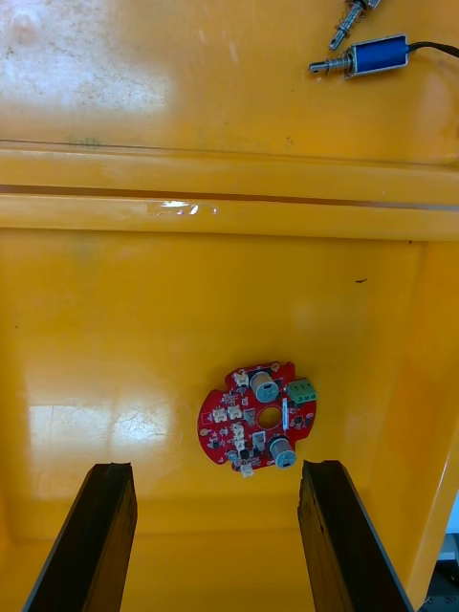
Question: What distance is the spot at pixel (343, 245) from the camera at (metres)? Roughly is fine. Reply in plain English.
Answer: It's 0.24 metres away.

Question: How far away from the viewer does the spot at pixel (388, 263) sit (metres)? Roughly is fine. Reply in plain English.
Answer: Close to 0.25 metres.

Question: What depth does the camera see the spot at pixel (349, 273) at (metres)? Roughly is fine. Reply in plain English.
Answer: Roughly 0.25 metres.

Question: Tell me the distance from the camera to the spot at pixel (17, 492). Answer in metres. Roughly is fine. Reply in plain English.
Answer: Around 0.29 metres.

